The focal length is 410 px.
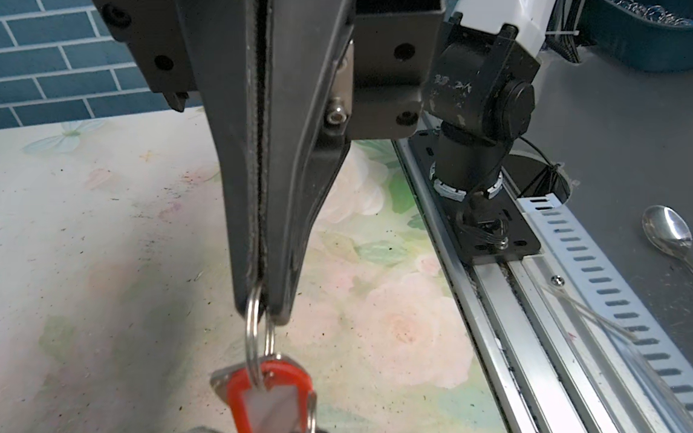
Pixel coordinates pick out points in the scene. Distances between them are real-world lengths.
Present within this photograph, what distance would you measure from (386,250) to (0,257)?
37.6 centimetres

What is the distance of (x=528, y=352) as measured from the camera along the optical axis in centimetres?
30.9

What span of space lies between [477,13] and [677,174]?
0.289 m

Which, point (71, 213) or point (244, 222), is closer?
point (244, 222)

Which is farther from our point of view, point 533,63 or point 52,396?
point 533,63

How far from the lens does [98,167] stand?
472 mm

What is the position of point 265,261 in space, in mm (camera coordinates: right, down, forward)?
(-19, 10, 91)

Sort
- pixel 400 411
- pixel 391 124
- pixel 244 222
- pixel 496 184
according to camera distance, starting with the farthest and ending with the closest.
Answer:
pixel 496 184 > pixel 400 411 > pixel 391 124 > pixel 244 222

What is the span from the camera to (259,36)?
0.311ft

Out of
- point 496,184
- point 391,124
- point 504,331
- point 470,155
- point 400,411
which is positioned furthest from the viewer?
point 496,184

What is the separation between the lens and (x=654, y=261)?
369mm

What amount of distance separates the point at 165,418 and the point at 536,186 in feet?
1.283

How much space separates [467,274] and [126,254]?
314 millimetres

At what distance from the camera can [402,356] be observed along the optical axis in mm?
305

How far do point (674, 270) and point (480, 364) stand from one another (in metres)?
0.191

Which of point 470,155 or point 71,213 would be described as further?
point 71,213

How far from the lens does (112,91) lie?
0.600 m

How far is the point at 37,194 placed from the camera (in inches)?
17.29

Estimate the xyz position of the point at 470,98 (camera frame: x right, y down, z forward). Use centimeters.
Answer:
(9.3, -8.4, 32.0)

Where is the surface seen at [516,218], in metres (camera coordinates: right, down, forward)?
(0.153, 0.001, 0.389)

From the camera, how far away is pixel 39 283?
349 mm

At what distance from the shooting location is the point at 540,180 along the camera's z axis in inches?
17.42

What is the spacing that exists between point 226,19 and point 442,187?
346mm
